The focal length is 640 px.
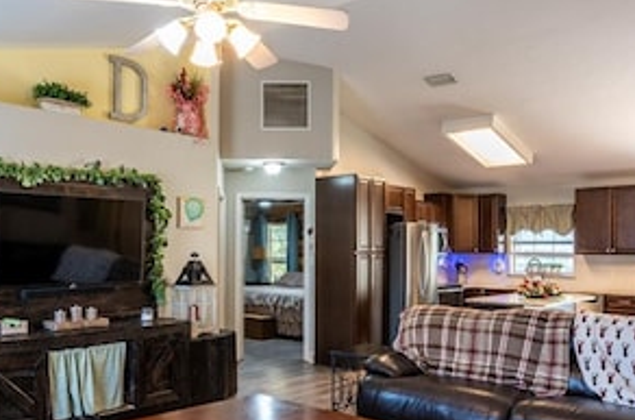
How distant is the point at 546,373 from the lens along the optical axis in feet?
13.4

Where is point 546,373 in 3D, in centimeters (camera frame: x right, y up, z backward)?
(144, -104, -408)

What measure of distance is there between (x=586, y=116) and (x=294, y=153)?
9.87 ft

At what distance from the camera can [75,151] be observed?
5002 millimetres

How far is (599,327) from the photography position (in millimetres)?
4059

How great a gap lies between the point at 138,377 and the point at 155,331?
38 centimetres

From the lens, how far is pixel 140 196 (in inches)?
210

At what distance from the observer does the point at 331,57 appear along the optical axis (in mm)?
6472

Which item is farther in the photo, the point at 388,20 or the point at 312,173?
the point at 312,173

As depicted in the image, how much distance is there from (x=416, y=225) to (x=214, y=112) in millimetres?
2890

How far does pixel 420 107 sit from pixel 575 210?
3.00m

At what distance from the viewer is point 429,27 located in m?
5.51

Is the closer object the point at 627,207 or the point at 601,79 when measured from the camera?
the point at 601,79

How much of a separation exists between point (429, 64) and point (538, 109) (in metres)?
1.39

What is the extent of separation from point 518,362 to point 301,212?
17.8 feet

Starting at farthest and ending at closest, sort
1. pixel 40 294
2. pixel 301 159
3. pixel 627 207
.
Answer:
1. pixel 627 207
2. pixel 301 159
3. pixel 40 294

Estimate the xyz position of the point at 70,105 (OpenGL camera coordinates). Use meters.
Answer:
(-1.97, 0.82, -4.99)

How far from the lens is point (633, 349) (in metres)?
3.89

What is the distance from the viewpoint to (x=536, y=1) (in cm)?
489

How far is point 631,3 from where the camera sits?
4750 mm

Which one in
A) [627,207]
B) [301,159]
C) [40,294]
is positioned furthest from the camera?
[627,207]

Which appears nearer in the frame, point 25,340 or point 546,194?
point 25,340

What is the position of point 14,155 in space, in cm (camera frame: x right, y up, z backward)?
(-226, 40, -462)
